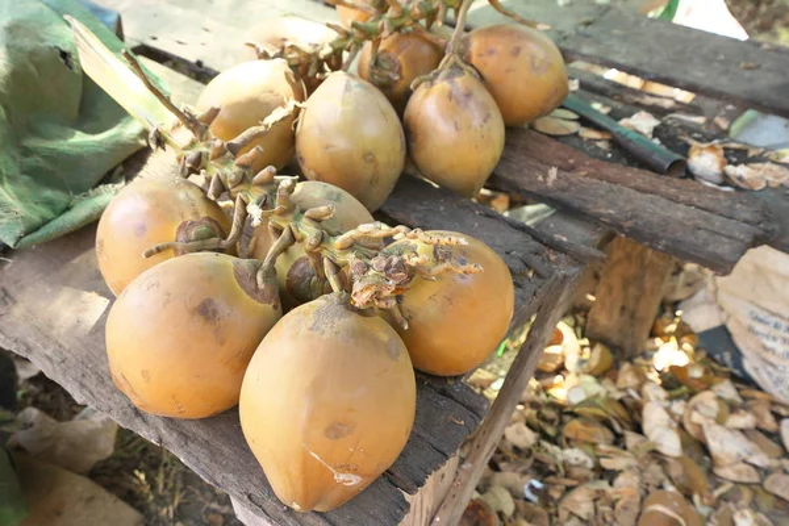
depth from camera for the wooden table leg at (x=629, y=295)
186 centimetres
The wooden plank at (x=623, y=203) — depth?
135 centimetres
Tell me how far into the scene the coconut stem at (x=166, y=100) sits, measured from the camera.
113 centimetres
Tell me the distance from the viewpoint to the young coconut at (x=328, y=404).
95 centimetres
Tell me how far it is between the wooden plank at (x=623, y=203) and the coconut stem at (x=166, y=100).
61 centimetres
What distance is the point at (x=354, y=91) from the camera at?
124 centimetres
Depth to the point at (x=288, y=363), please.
96 centimetres
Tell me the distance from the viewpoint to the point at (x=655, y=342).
196 centimetres
